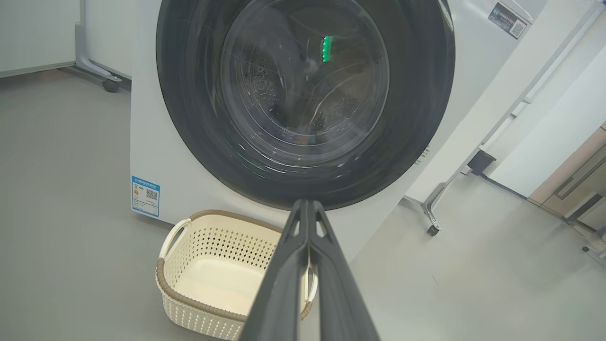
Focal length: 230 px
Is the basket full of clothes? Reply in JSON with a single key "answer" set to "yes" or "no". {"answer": "no"}
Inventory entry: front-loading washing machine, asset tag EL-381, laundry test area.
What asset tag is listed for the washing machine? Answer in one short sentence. The asset tag listed is EL-381.
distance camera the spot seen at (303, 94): approx. 15.8 inches
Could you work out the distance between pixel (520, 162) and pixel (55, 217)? approx. 117.1 inches
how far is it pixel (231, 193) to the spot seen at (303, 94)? approx. 9.2 inches
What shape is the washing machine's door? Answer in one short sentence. The washing machine's door is round.
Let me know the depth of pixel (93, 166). approx. 21.1 inches
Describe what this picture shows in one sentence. A gripper points toward a white front-loading washing machine with a cream plastic basket on the grey floor in front of it.
